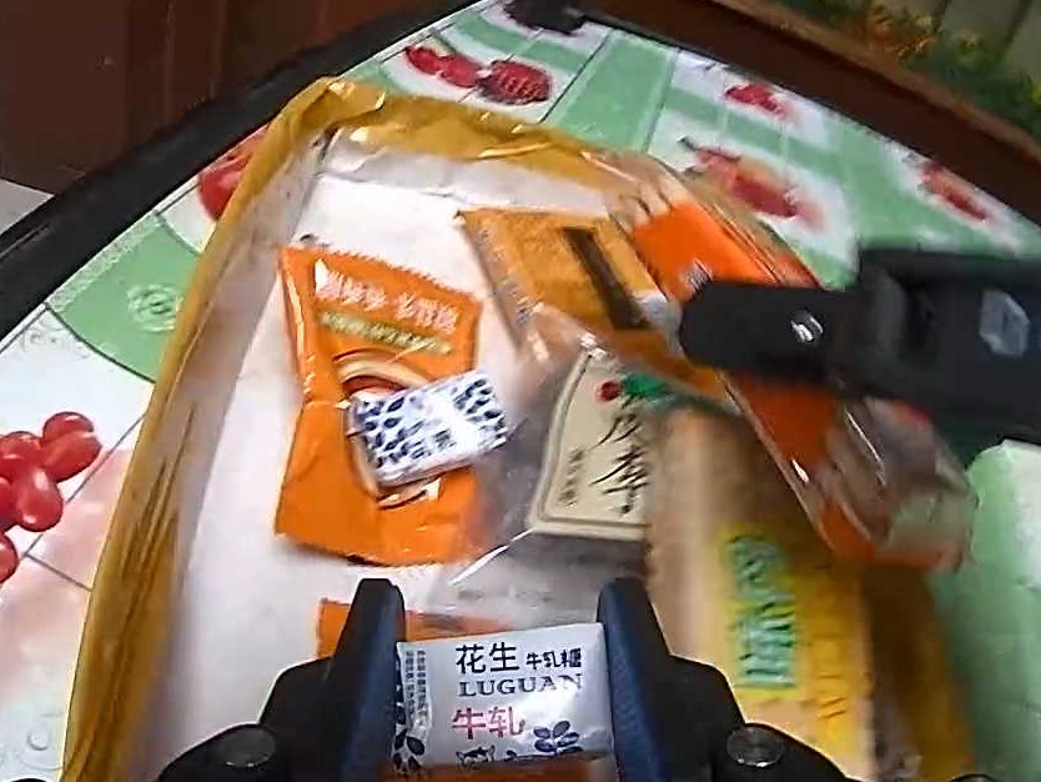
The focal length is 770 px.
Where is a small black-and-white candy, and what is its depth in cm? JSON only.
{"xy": [430, 429], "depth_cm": 18.5}
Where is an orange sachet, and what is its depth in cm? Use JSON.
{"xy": [328, 495], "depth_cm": 17.3}
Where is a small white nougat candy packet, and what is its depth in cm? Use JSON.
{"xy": [501, 700], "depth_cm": 11.1}
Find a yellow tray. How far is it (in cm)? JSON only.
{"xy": [125, 556], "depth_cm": 12.4}
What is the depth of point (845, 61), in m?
1.10
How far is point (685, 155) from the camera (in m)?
0.44
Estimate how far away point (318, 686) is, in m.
0.09
